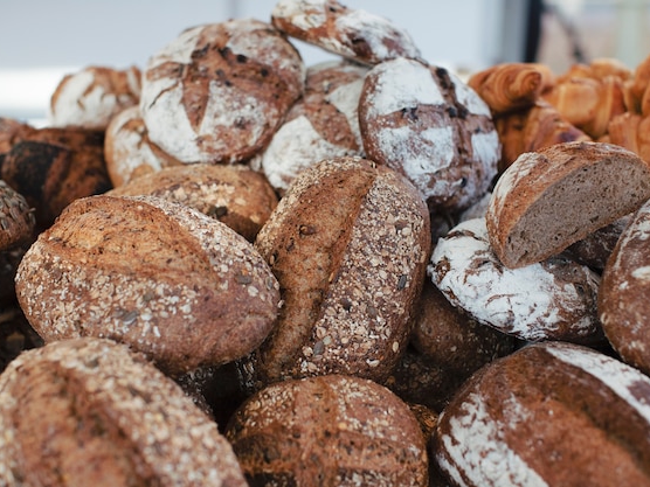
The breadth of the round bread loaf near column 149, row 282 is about 5.4 inches.
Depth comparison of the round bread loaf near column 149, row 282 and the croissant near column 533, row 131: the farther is the croissant.
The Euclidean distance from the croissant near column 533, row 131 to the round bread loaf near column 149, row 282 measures 21.6 inches.
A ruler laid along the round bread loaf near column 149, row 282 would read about 9.3 inches.
